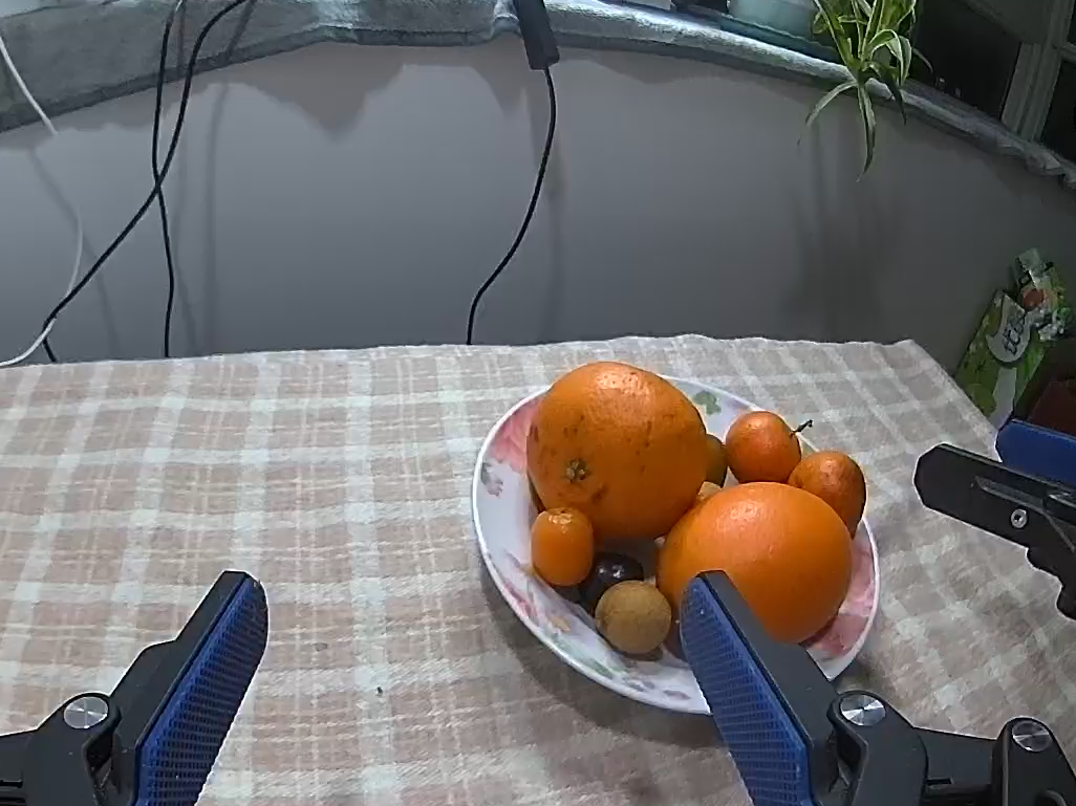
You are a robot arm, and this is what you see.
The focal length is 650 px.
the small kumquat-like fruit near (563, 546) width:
0.023 m
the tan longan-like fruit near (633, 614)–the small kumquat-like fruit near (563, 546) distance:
0.035 m
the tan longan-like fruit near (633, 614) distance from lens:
0.201 m
